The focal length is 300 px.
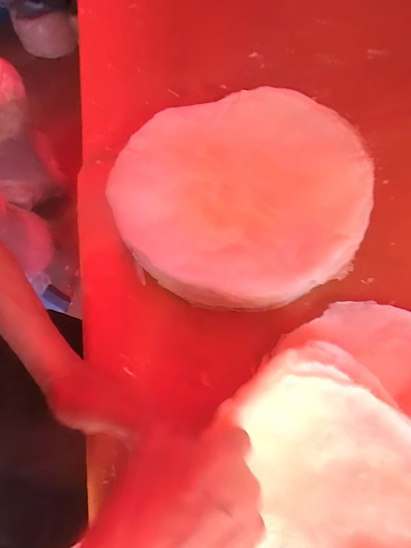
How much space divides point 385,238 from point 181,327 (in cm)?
34.6

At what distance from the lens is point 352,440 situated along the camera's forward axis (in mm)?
305

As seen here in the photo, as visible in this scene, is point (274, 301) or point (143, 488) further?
point (274, 301)

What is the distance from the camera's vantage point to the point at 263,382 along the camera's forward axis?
10.20 inches

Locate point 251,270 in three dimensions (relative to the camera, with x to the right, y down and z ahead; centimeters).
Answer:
(6.1, -0.5, 40.1)

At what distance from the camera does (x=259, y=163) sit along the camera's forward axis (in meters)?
0.46

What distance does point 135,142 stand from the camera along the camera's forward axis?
47.7 centimetres

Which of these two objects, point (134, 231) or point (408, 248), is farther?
point (408, 248)

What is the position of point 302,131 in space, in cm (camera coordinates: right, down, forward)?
(14.8, -21.6, 46.2)

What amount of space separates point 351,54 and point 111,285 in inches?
29.12

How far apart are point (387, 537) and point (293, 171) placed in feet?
1.40

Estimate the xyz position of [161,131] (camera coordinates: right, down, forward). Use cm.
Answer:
(-7.1, -23.2, 49.2)

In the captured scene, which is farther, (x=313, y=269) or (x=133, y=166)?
(x=133, y=166)

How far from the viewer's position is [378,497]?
0.962 ft

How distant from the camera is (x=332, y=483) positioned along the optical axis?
0.30 meters

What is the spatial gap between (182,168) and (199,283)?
0.19m

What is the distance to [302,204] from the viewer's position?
0.43m

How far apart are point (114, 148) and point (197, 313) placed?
1.168 feet

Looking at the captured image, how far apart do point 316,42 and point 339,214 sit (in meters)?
0.48

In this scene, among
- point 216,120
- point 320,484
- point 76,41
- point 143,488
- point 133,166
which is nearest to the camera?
point 143,488

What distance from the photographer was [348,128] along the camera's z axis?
1.513ft

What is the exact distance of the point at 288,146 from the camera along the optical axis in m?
0.46

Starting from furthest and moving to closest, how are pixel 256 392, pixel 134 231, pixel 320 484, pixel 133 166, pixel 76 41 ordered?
pixel 76 41, pixel 133 166, pixel 134 231, pixel 320 484, pixel 256 392
